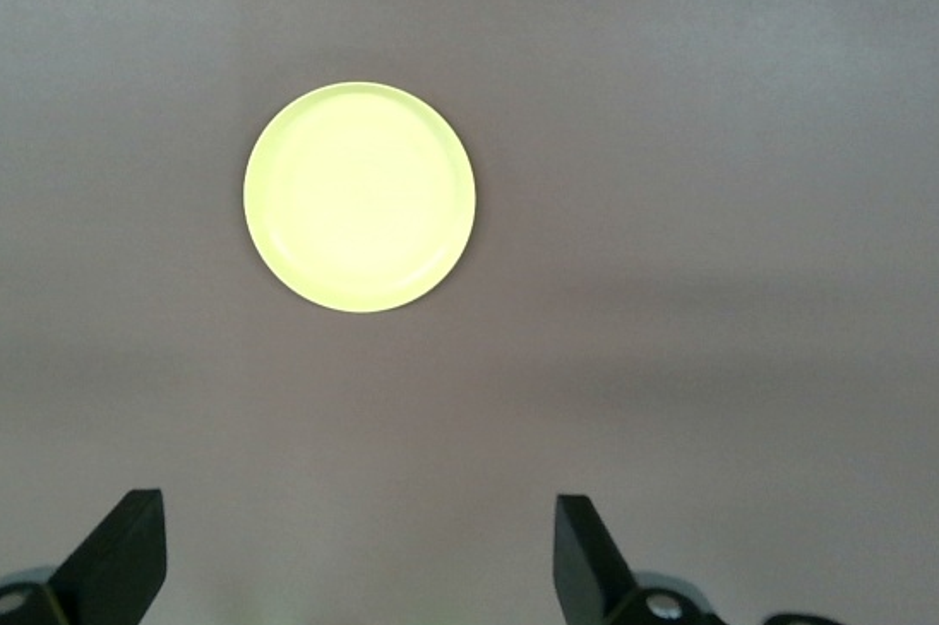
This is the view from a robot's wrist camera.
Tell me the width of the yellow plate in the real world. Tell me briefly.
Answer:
roughly 0.19 m
